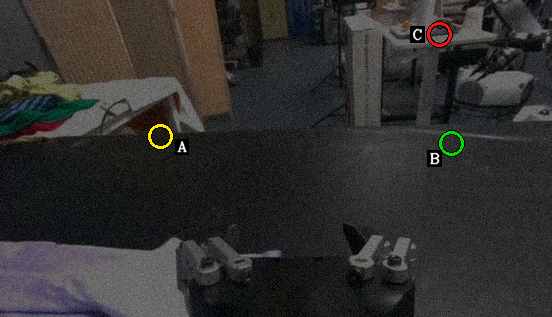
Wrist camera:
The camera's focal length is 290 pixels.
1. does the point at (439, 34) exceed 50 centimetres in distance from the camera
Yes.
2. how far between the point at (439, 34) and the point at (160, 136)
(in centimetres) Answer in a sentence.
The segment joining the point at (439, 34) and the point at (160, 136) has a length of 116.7 centimetres.
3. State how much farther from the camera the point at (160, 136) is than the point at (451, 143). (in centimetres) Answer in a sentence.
The depth of the point at (160, 136) exceeds that of the point at (451, 143) by 18.9 centimetres.
